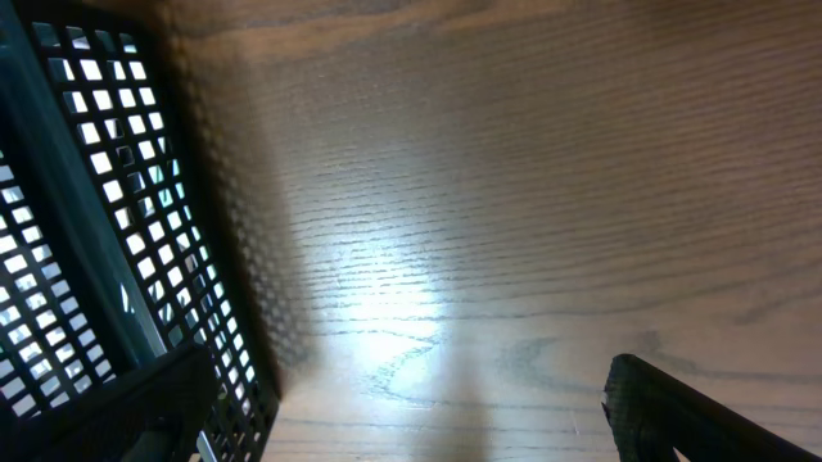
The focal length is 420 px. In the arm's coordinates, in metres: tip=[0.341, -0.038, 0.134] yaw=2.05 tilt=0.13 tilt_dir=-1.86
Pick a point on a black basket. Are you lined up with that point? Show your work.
Black basket: at (98, 162)
Going straight down, the gripper lands at: (432, 203)
Offset right in the picture ≈ -0.135 m
Offset up in the picture ≈ 0.033 m
Picture right, in the arm's axes = (cos(yaw), sin(yaw)) = (cos(2.05), sin(2.05)) = (-0.461, 0.887)
Picture up, in the arm's axes = (-sin(yaw), cos(yaw)) = (-0.887, -0.461)
Move = offset right × picture right + offset up × picture up = -0.135 × (-0.461, 0.887) + 0.033 × (-0.887, -0.461) = (0.033, -0.135) m
New position = tip + move = (0.341, -0.038) + (0.033, -0.135) = (0.374, -0.173) m
Length of the move = √(0.033² + (-0.135)²) = 0.139 m
Lined up (within 0.02 m)? 0.139 ≥ 0.02, so no
